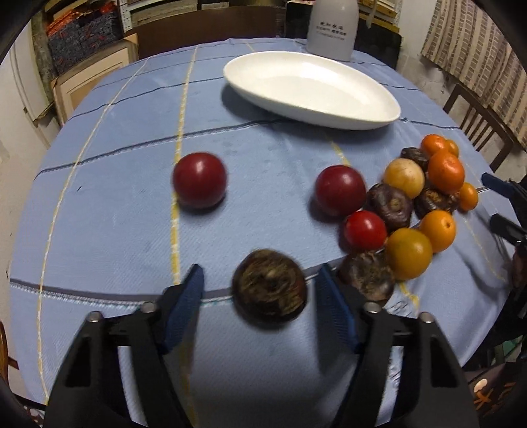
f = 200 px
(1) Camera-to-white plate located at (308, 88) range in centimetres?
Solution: 25.4 centimeters
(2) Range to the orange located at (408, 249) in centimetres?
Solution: 10.4 centimeters
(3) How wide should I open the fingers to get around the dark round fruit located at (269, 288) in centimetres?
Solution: 3.9 centimeters
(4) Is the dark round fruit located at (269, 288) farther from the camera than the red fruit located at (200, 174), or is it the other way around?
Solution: the red fruit
